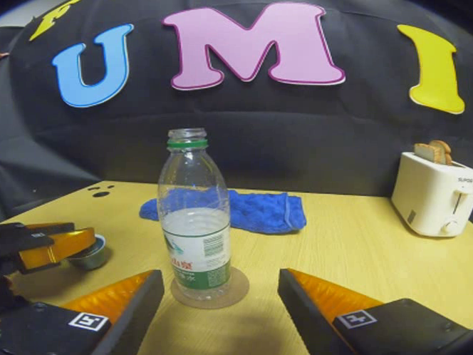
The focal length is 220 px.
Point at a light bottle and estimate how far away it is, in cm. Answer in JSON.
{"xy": [193, 215], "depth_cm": 17.9}
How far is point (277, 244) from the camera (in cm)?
33.6
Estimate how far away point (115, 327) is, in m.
0.071
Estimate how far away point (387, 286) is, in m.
0.198
